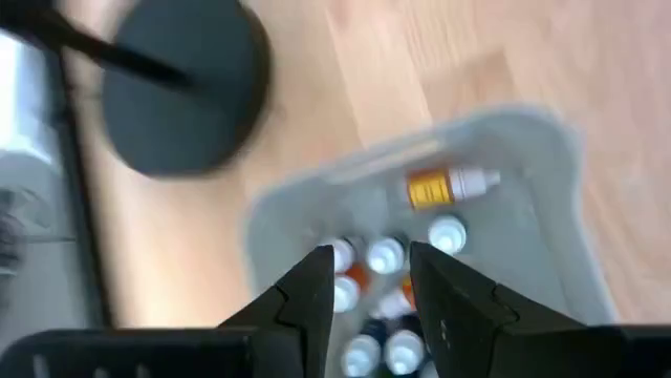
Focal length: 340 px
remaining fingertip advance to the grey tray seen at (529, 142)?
Close to 0.073 m.
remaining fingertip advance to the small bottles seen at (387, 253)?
Close to 0.065 m.
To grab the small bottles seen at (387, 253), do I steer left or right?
Right, that's it.
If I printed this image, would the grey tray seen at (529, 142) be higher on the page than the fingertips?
Yes.
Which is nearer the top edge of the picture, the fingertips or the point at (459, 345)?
The fingertips are closer to the top edge than the point at (459, 345).
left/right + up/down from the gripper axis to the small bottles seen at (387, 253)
It's 0.016 m to the right and 0.038 m down.
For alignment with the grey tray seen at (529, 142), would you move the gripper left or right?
Right for the grey tray seen at (529, 142).
